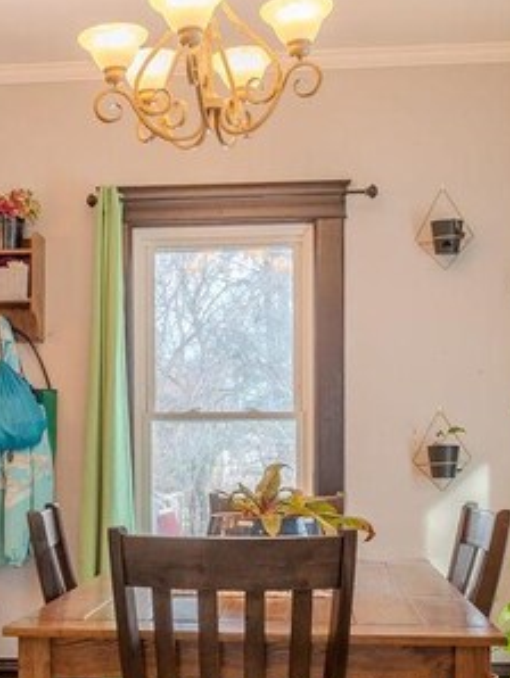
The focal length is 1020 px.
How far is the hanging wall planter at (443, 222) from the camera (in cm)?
417.4
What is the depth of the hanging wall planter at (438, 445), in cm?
418.0
